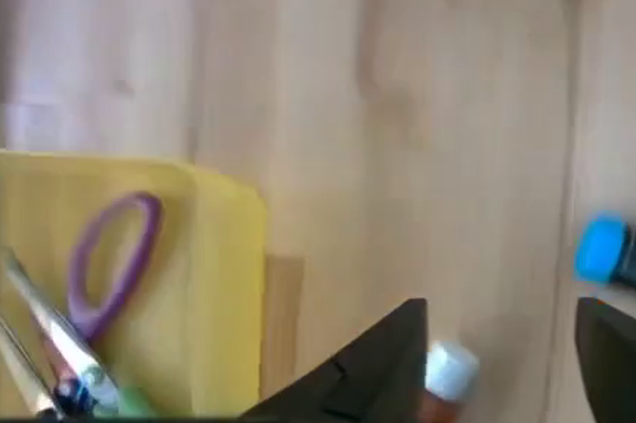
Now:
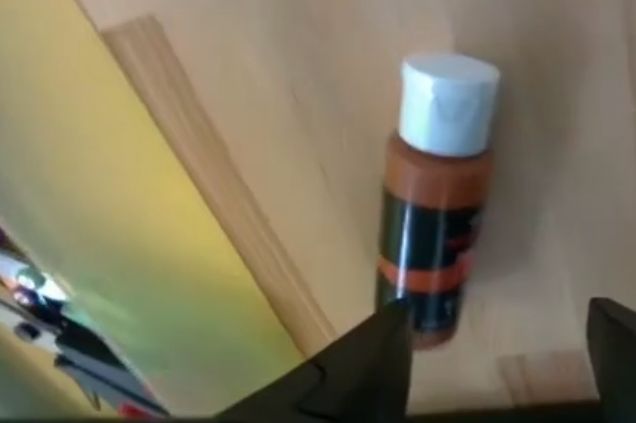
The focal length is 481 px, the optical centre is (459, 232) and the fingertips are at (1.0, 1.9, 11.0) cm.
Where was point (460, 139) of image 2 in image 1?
[449, 391]
